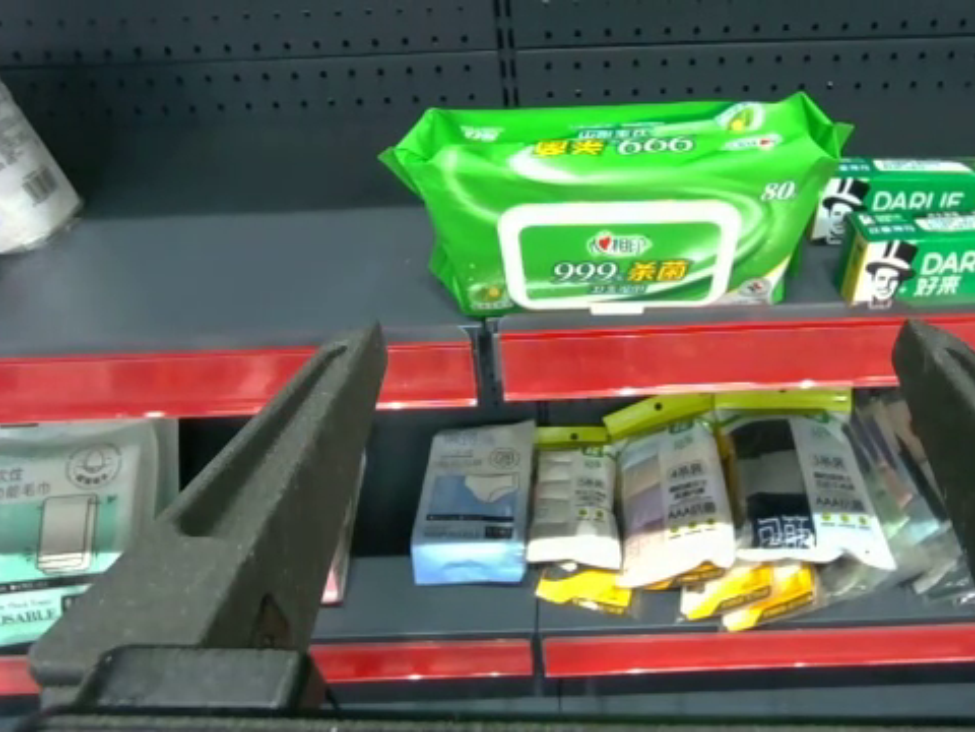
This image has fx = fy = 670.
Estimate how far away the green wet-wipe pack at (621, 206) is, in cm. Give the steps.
Actual span ≈ 18.3 cm
Endpoints: (432, 215), (817, 198)
Apparent span = √((817 − 432)² + (215 − 198)²) = 385 px
Distance from the camera = focal length × actual span / apparent span = 670 × 18.3 / 385 = 31.8 cm
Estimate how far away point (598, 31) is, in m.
0.537
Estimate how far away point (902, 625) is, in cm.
70.4
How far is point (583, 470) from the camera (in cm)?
76.3
